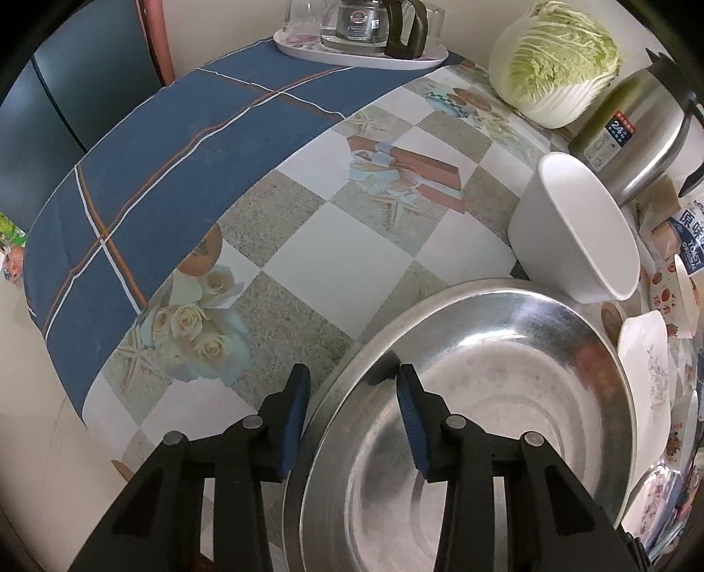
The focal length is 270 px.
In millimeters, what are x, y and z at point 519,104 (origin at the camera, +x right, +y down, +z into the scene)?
(218, -256, 226)

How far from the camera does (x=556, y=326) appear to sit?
12.9cm

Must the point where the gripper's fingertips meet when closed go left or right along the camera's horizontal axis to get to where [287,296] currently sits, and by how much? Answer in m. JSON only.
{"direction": "left", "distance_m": 0.035}

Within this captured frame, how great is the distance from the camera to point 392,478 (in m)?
0.11

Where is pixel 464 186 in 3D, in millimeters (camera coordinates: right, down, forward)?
(89, -90, 184)

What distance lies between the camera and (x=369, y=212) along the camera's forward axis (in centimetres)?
16.7

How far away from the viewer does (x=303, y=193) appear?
167 millimetres

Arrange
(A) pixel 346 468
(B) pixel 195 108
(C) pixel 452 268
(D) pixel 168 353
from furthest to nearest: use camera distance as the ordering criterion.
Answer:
(B) pixel 195 108 → (C) pixel 452 268 → (D) pixel 168 353 → (A) pixel 346 468

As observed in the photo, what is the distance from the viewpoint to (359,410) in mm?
111

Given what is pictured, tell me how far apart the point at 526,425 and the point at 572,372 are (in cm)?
5.2

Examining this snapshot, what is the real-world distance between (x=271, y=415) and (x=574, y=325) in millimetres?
172

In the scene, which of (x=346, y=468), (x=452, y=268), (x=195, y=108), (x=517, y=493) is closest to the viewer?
(x=517, y=493)

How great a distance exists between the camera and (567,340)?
0.425 feet

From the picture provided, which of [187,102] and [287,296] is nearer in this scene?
[287,296]

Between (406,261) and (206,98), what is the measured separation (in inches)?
11.14

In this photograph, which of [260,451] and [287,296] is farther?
[287,296]

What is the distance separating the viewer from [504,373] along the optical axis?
132mm

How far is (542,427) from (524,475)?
0.361ft

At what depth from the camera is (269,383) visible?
130 mm

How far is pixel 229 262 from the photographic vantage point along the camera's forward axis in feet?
0.49

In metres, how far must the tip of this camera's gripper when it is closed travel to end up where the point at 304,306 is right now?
0.04

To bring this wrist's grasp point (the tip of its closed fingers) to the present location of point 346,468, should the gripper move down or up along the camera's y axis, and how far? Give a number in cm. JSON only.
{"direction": "down", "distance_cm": 4.2}

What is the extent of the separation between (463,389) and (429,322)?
0.05m

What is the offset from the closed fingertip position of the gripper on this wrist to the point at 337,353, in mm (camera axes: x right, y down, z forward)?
(-7, -8, 8)

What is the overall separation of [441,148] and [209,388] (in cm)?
24.5

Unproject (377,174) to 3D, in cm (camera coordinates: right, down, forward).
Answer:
(1.9, -9.1, 17.7)

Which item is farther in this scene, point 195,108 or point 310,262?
point 195,108
